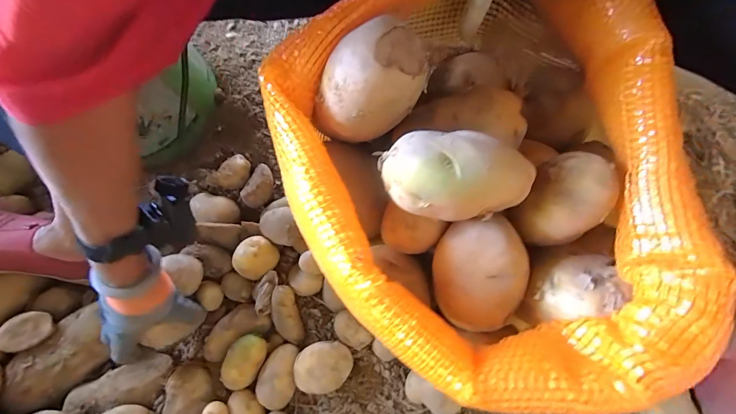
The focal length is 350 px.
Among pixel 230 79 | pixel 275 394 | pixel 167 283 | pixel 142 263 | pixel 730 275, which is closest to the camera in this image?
pixel 730 275

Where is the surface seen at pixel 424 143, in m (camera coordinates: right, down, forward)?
(0.030, -0.034, 0.182)

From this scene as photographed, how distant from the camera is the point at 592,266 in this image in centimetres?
21.9

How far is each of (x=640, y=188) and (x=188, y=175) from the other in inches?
22.59

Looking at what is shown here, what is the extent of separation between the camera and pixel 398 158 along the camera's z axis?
0.641 feet

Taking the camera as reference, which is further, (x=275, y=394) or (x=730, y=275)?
(x=275, y=394)

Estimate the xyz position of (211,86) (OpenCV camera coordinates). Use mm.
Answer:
(-260, -200, 578)

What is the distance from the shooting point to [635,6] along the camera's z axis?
0.215 m

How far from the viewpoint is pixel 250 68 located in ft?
2.017

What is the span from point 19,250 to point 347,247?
20.09 inches

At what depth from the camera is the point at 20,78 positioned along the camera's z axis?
0.625ft

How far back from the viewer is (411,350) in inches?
6.86

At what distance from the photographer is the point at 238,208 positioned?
0.537 meters

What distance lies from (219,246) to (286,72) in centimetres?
34.8

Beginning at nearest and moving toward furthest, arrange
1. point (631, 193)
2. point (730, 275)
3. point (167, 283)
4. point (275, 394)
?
point (730, 275), point (631, 193), point (167, 283), point (275, 394)

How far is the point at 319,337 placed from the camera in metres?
0.471

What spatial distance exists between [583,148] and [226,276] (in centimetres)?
45.5

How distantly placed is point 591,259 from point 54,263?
2.029ft

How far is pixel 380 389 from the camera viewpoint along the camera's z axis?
0.449 meters

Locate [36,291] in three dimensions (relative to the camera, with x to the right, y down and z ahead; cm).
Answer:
(-47.7, 12.2, 50.0)

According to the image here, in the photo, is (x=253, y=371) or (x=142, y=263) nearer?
(x=142, y=263)

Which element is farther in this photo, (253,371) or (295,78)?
(253,371)

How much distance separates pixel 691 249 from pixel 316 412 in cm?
44.5
